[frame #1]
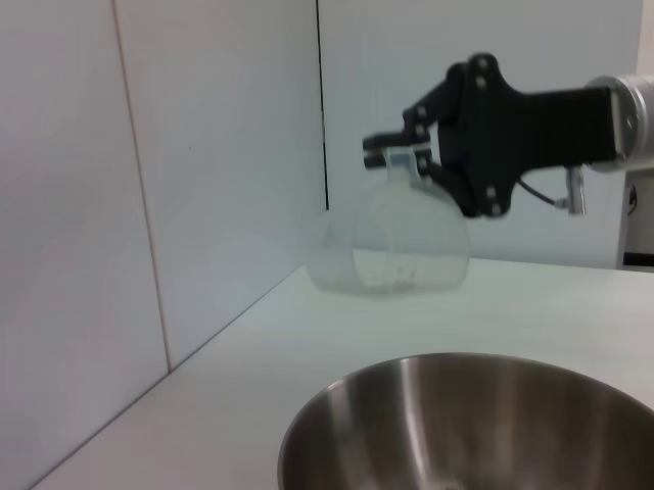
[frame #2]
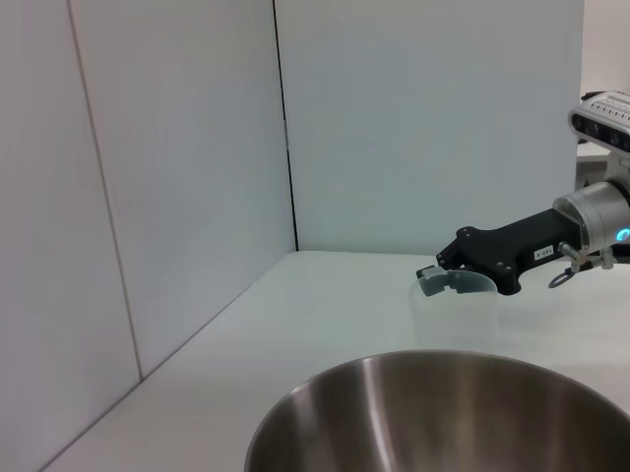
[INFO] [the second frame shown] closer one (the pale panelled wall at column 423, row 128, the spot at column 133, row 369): spot at column 133, row 369
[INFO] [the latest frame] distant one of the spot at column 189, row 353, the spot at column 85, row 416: spot at column 189, row 353
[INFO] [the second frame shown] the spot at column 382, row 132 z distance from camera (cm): 85.7
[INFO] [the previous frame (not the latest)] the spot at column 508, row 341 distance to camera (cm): 63.4
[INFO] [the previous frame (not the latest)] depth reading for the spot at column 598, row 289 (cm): 73.9
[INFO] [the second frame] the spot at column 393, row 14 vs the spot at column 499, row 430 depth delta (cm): 40.0
